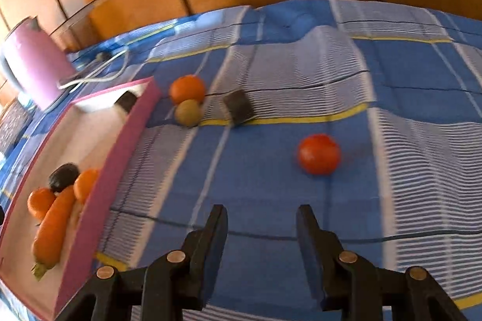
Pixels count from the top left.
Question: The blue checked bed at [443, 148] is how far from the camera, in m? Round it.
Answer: 0.15

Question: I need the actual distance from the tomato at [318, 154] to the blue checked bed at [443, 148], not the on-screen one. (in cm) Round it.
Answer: 11

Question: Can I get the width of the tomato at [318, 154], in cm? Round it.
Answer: 3

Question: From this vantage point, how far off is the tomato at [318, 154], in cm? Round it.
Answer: 16

